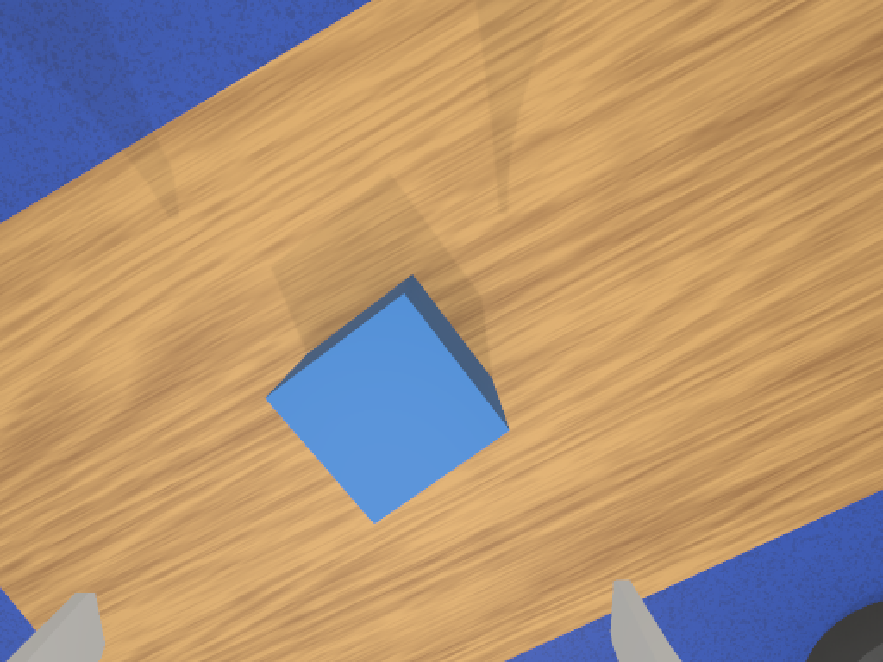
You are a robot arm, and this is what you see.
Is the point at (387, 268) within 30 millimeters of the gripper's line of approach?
no
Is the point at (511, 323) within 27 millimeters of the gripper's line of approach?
no
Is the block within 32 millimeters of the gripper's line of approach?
yes
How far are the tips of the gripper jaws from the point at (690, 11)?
223 millimeters
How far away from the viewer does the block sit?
167 millimeters
